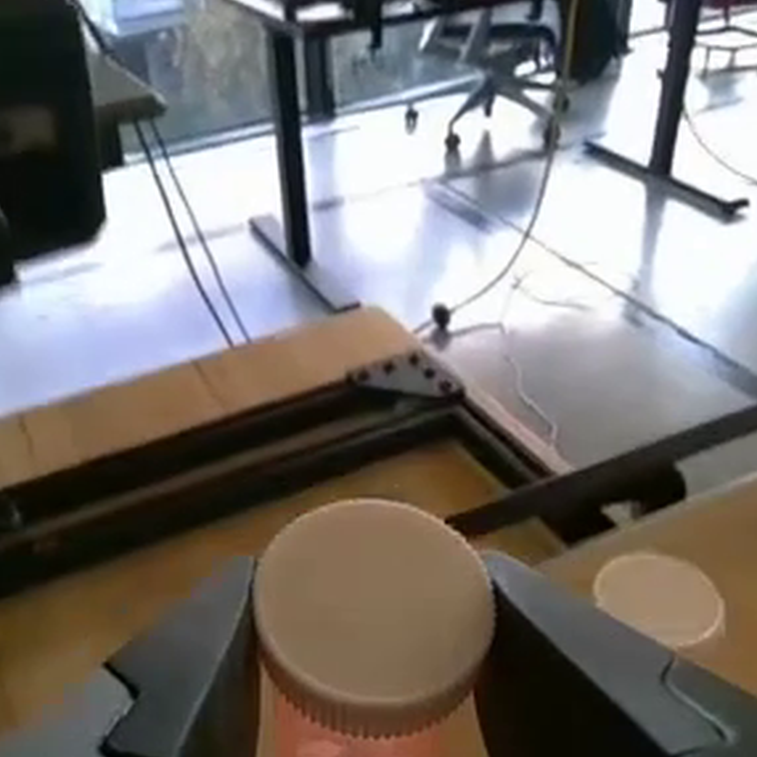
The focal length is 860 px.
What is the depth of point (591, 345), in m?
2.224
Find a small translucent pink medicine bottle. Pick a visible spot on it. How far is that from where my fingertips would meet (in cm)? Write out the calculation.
Where the fingertips would meet: pixel (375, 586), depth ≈ 10.9 cm
Small translucent pink medicine bottle: pixel (371, 586), depth ≈ 9.4 cm
Ahead = object depth - fingertip depth = 9.4 - 10.9 = -1.5 cm
Right of the fingertips ≈ -0.2 cm
Down from the fingertips ≈ -0.3 cm
Total distance = sqrt(ahead^2 + right^2 + down^2) = sqrt((-1.5)^2 + (-0.2)^2 + (-0.3)^2) = 1.5 cm
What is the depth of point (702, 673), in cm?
7.3
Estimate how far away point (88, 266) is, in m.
2.967
